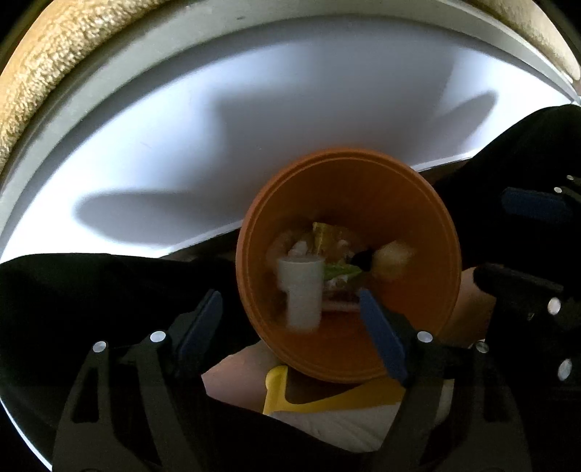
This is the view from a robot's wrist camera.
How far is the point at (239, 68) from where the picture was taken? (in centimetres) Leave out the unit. 9.9
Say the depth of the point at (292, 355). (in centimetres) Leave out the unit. 18.6
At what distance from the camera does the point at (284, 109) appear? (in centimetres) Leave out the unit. 14.9
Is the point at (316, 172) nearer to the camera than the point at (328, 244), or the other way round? point at (316, 172)
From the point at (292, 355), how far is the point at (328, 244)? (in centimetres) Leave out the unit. 25.5
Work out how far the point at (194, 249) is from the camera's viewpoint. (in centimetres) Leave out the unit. 37.9
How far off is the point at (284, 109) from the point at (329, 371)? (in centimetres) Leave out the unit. 23.0
